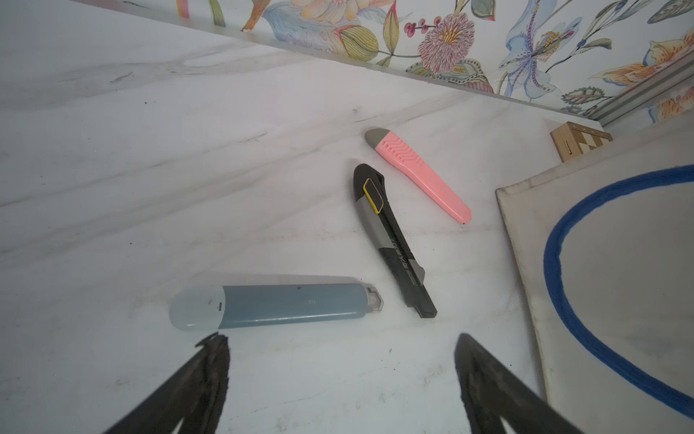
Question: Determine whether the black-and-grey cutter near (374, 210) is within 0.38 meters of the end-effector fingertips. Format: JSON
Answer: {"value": true}

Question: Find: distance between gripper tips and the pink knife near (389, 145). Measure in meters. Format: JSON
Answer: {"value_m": 0.230}

